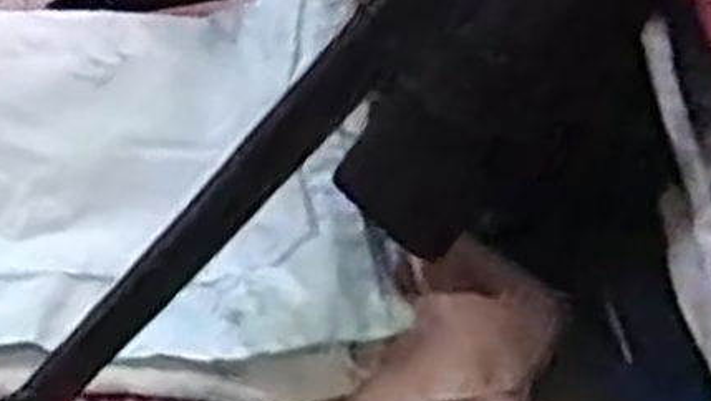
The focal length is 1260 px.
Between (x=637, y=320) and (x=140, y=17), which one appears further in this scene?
(x=140, y=17)

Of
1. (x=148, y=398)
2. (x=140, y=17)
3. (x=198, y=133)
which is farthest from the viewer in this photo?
(x=140, y=17)

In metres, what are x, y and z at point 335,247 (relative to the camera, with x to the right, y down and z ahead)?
(-0.009, 0.022, 0.581)

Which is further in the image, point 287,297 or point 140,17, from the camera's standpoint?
point 140,17

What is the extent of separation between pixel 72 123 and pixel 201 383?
0.20 metres

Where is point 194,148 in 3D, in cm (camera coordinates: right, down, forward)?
(-8.9, -2.9, 69.3)

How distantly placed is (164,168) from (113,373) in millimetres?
148

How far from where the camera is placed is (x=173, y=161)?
0.69 m

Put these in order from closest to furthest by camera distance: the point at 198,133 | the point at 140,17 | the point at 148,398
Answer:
the point at 148,398, the point at 198,133, the point at 140,17

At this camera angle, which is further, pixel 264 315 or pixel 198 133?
pixel 198 133

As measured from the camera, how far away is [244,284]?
590mm

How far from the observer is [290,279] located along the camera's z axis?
1.900 ft

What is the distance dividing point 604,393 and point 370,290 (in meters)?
0.12

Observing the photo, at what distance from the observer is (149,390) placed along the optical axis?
56.6cm

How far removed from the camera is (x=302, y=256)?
22.95 inches

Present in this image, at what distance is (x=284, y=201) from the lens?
0.60 m

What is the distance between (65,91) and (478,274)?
0.26 m

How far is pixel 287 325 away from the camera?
1.830 feet

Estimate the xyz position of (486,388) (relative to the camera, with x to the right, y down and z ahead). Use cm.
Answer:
(6.1, 8.8, 59.4)

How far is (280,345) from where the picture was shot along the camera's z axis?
0.55 metres

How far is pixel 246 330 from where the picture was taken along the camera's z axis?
563 mm

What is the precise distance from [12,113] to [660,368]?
14.57 inches

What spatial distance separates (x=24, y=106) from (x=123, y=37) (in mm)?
84
